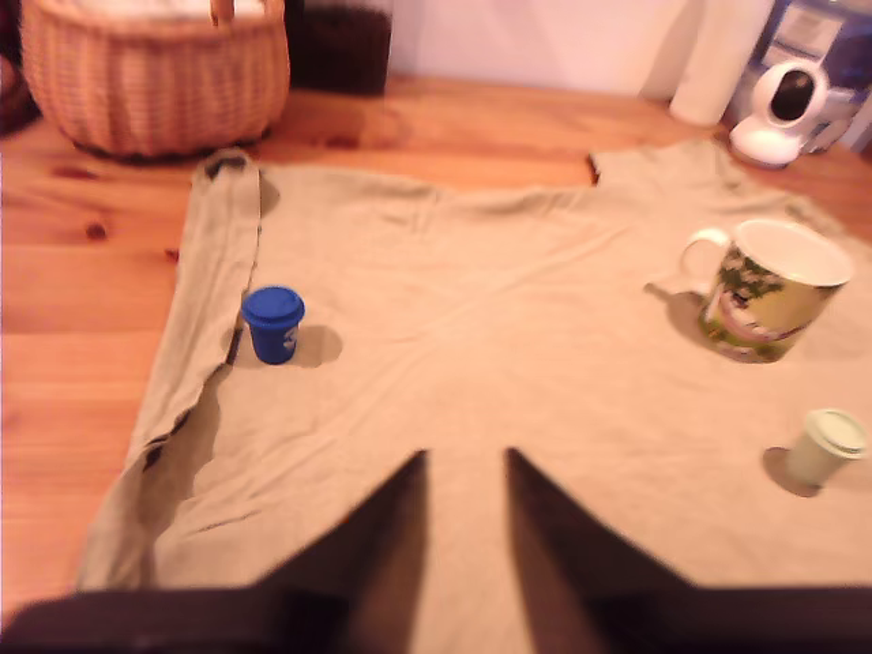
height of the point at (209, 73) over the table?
7.9 cm
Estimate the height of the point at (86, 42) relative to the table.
10.1 cm
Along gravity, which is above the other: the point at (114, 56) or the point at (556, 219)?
the point at (114, 56)
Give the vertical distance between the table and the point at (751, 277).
6.5 cm
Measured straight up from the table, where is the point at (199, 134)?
2.7 cm
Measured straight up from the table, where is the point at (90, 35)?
10.7 cm
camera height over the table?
28.5 cm
